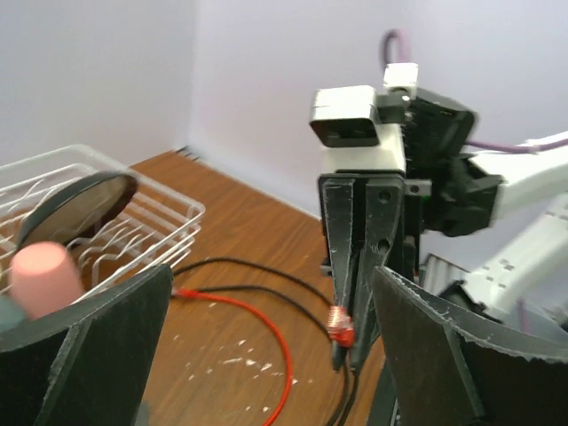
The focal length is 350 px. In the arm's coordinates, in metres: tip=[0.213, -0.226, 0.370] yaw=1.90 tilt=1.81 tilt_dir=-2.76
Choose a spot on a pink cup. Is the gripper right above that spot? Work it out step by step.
Pink cup: pixel (44, 280)
Going straight down, the gripper lands: below the image
Error right in the image ≈ -0.230 m
Error up in the image ≈ 0.186 m
Image right, in the arm's axes = (cos(yaw), sin(yaw)) = (cos(1.90), sin(1.90)) = (-0.323, 0.946)
Image up, in the arm's axes = (-sin(yaw), cos(yaw)) = (-0.946, -0.323)
Move = error right × image right + error up × image up = -0.230 × (-0.323, 0.946) + 0.186 × (-0.946, -0.323) = (-0.102, -0.278) m
Target = tip + move = (0.213, -0.226) + (-0.102, -0.278) = (0.111, -0.504) m
Distance to move = √((-0.102)² + (-0.278)²) = 0.296 m
Lined up (within 0.02 m)? 0.296 ≥ 0.02, so no
